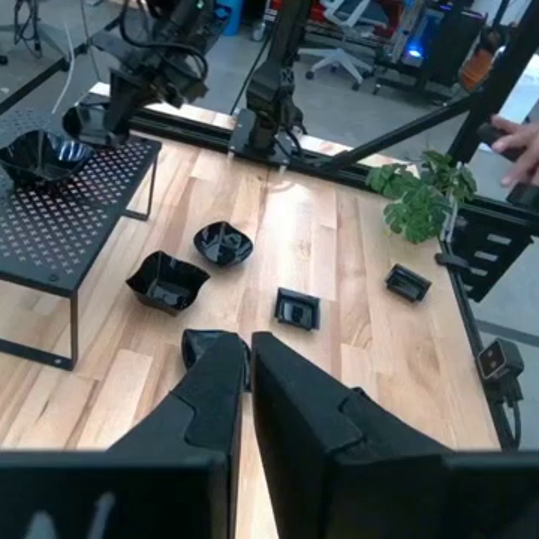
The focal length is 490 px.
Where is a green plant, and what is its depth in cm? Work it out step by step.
Location: (425, 196)
Opposite edges: (383, 209), (475, 180)
Apparent size = sqrt((475 - 383)**2 + (209 - 180)**2) = 96 px
Real size ~ 16.6 cm
Distance from the camera = focal length * real size / apparent size = 490 * 16.6 / 96 = 84.7 cm
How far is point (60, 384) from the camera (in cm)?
52.2
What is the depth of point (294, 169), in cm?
96.7
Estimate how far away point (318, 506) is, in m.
0.064
